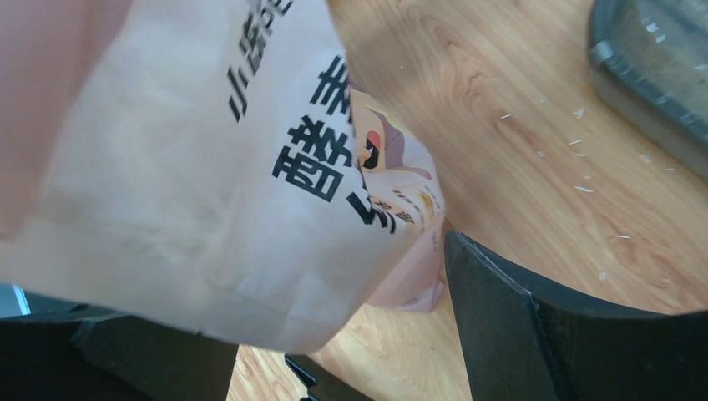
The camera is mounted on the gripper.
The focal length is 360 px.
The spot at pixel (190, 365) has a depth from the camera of 92 mm.
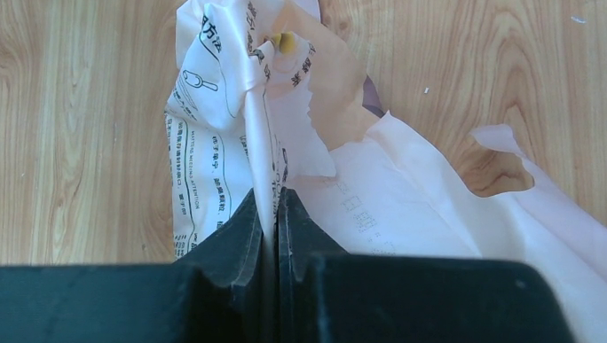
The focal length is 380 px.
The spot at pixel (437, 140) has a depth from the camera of 228 mm.
